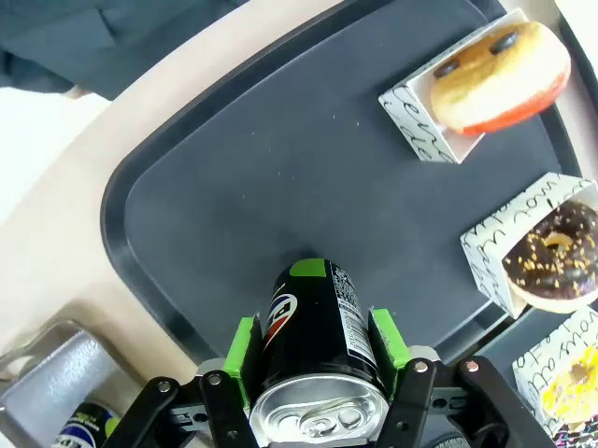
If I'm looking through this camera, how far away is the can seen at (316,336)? 11.9 cm
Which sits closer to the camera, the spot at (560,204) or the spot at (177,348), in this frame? the spot at (560,204)
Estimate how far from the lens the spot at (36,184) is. 20.5 cm
